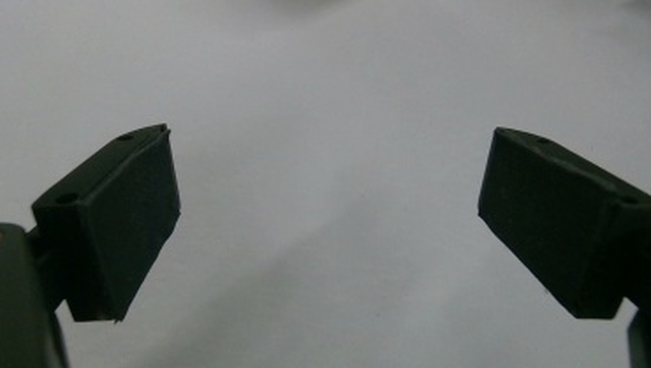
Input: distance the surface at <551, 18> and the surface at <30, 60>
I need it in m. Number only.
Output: 0.331
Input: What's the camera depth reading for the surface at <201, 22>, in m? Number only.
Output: 0.224
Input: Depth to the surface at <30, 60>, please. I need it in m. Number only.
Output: 0.188
